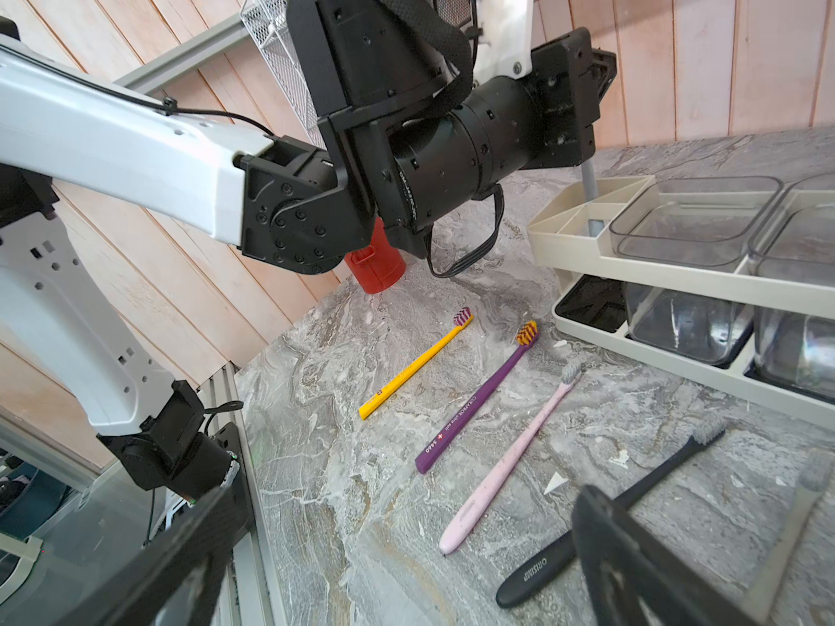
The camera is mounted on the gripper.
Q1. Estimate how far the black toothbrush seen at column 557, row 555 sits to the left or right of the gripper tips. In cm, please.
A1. right by 9.7 cm

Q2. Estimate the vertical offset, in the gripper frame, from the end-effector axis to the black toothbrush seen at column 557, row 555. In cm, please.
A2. down by 14.6 cm

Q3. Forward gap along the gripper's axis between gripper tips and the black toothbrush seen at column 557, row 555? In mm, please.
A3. ~74 mm

